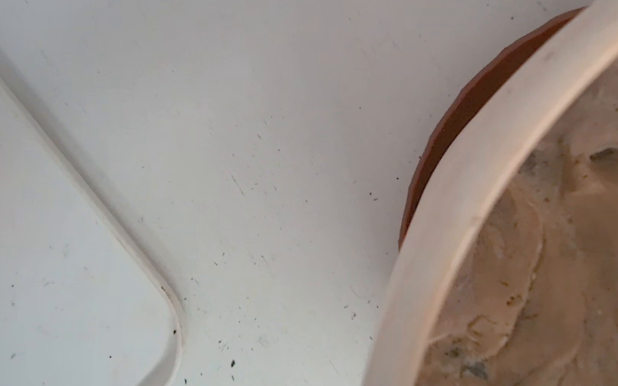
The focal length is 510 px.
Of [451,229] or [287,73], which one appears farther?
[287,73]

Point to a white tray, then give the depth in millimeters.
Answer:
(20,296), 256 millimeters

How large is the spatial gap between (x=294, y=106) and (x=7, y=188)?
0.479 feet

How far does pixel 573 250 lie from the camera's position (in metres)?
0.11

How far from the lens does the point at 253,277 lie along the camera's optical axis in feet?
0.77

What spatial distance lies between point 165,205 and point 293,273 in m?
0.07

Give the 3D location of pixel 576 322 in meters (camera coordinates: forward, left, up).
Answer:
(0.111, -0.057, -0.025)

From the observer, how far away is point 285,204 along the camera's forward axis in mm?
230

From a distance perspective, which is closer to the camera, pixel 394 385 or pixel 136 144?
pixel 394 385

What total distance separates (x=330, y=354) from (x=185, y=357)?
6.7 centimetres

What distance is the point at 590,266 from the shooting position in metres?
0.11

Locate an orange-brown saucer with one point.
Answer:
(449, 122)

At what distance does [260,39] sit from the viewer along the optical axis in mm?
226

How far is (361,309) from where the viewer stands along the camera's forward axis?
0.746 feet

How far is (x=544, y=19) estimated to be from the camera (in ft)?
0.67

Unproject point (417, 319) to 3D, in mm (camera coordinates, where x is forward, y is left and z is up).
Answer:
(78, -16, -17)

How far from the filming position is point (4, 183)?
0.829 ft

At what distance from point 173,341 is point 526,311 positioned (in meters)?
0.17
